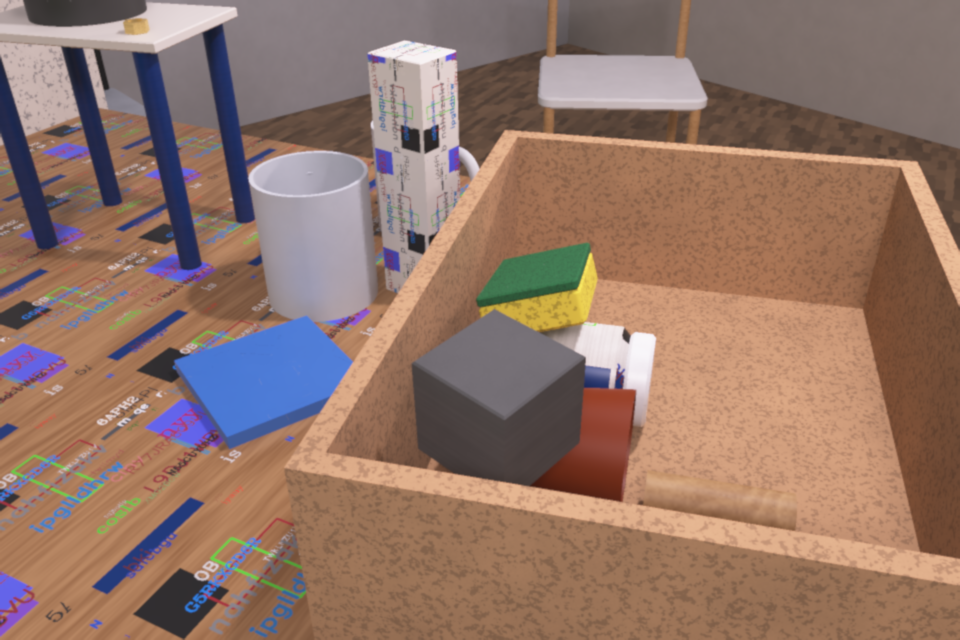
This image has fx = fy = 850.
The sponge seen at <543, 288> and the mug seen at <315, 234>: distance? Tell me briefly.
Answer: About 21.3 cm.
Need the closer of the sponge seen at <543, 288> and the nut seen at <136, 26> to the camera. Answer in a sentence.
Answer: The sponge is in front.
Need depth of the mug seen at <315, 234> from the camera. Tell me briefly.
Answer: Around 61.9 cm.
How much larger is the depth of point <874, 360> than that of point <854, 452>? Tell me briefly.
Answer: Roughly 8.1 cm farther from the camera.
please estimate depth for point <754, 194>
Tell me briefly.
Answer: Approximately 63.4 cm.
